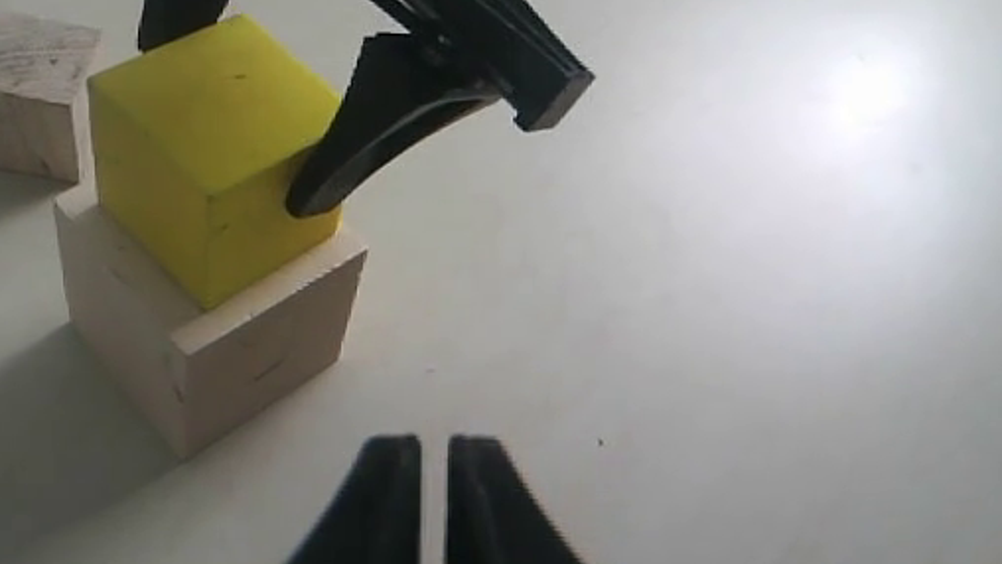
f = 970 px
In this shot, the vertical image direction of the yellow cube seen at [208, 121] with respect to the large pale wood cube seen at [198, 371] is up.
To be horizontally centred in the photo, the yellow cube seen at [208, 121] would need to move right.
